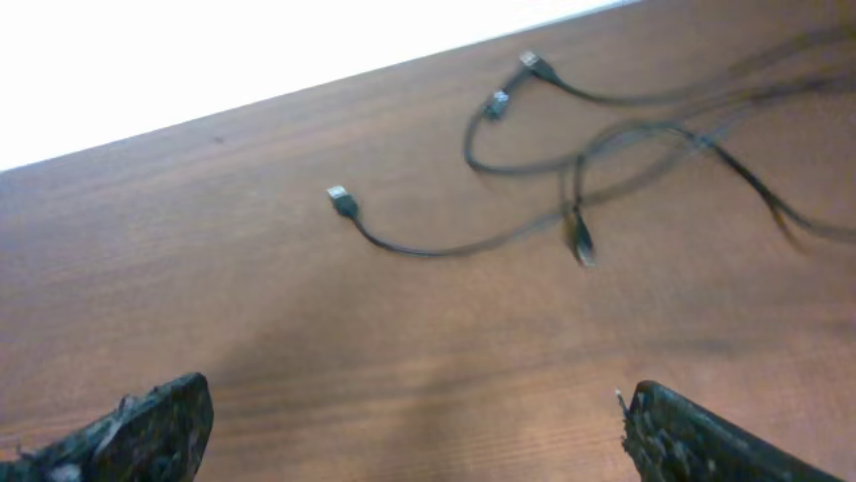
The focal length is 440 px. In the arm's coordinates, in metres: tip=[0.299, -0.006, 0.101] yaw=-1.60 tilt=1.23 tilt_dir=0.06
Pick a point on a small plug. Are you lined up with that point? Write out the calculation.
Small plug: at (343, 201)
Going straight down, the gripper lands: below the image
Error right in the image ~ -0.093 m
Error up in the image ~ 0.215 m
Image right, in the arm's axes = (cos(yaw), sin(yaw)) = (cos(-1.60), sin(-1.60)) = (-0.029, -1.000)
Image up, in the arm's axes = (-sin(yaw), cos(yaw)) = (1.000, -0.029)
Move = error right * image right + error up * image up = -0.093 * (-0.029, -1.000) + 0.215 * (1.000, -0.029) = (0.218, 0.087) m
New position = tip + move = (0.299, -0.006) + (0.218, 0.087) = (0.517, 0.081) m
Length of the move = sqrt(0.218**2 + 0.087**2) = 0.235 m
Lined up (within 0.02 m)? 0.235 >= 0.02, so no
